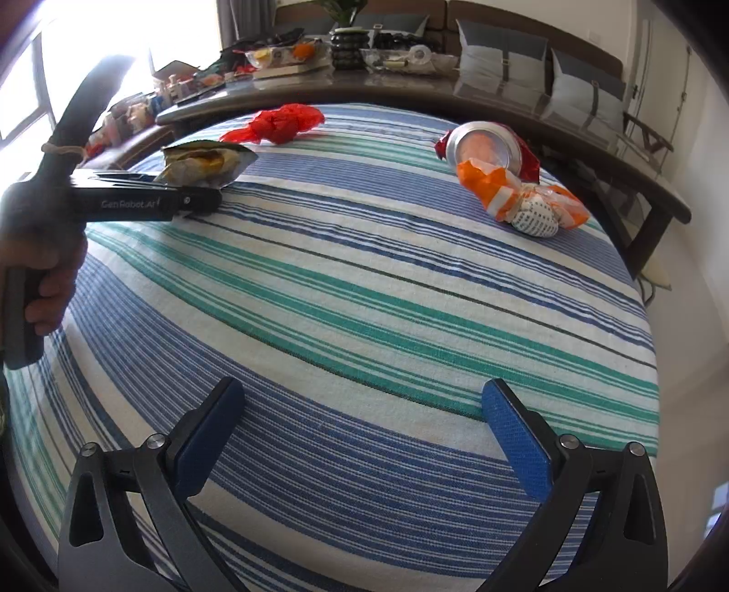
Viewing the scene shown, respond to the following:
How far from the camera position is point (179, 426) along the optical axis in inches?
2.81

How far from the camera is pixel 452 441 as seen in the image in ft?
0.33

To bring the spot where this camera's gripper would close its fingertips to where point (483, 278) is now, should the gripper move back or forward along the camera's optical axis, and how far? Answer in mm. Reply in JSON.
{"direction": "forward", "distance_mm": 23}

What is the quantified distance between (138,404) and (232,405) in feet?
0.21

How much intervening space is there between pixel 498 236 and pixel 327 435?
165 mm

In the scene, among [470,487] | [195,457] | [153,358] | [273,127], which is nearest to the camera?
[195,457]

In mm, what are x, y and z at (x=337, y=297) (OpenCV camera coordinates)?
(-12, -2, 144)

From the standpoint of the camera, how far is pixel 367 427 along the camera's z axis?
0.343 feet

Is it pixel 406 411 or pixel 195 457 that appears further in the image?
pixel 406 411

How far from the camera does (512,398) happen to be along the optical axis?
90 millimetres

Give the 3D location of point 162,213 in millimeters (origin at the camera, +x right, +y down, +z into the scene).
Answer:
(-119, -53, 132)

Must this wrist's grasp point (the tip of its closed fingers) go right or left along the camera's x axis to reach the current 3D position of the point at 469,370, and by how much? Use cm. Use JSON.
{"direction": "right", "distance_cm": 4.8}

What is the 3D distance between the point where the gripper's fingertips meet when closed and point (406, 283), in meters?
0.06

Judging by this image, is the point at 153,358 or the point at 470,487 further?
the point at 153,358

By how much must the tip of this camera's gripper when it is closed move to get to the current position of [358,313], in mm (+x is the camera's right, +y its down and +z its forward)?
(-2, -31, 9)

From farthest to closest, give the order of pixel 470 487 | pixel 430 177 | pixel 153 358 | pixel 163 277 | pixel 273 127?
1. pixel 273 127
2. pixel 430 177
3. pixel 163 277
4. pixel 153 358
5. pixel 470 487

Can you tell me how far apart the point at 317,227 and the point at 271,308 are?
0.222ft

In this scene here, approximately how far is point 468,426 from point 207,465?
0.10 meters

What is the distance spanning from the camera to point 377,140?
0.907 feet

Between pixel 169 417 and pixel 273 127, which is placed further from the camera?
pixel 273 127

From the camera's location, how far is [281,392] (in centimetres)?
11.3

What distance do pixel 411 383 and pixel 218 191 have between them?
0.20 m

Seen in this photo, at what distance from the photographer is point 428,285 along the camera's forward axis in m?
0.15

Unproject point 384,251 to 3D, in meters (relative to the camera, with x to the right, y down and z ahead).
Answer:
(0.014, -0.030, 0.165)

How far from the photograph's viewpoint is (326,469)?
0.308 feet

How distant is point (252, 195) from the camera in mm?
208

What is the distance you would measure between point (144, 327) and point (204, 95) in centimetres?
74.7
